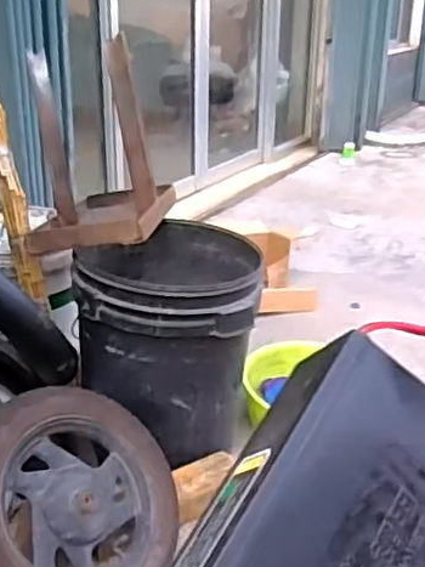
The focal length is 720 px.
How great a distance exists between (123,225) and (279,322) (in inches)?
37.90

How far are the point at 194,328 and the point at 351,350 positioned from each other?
82.8 cm

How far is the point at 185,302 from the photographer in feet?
3.870

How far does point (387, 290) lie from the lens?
2.426m

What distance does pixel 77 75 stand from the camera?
8.159 feet

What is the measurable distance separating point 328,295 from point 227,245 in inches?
34.29

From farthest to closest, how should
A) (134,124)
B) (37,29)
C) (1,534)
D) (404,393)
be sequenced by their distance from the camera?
1. (37,29)
2. (134,124)
3. (1,534)
4. (404,393)

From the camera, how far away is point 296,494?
35.0 centimetres

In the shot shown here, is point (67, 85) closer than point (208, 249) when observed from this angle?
No

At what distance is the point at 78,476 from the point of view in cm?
107.4

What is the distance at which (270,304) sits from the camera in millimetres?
2161

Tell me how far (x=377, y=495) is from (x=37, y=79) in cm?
120.7

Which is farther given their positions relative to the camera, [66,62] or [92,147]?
[92,147]

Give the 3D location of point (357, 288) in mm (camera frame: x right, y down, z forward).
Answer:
(472, 18, 2376)

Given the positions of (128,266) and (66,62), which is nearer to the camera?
(128,266)

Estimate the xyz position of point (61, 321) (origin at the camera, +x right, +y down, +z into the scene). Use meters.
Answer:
(-0.309, 0.077, 1.458)

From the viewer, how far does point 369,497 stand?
363 millimetres

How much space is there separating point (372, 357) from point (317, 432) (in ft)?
0.185

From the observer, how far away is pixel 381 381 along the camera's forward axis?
387mm

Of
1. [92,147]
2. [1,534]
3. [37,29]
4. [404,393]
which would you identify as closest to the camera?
[404,393]

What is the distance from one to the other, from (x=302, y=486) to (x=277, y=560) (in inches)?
1.49

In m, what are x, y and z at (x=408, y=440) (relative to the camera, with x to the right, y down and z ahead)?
(0.104, 0.083, 0.381)

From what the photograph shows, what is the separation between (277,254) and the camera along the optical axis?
223.3cm
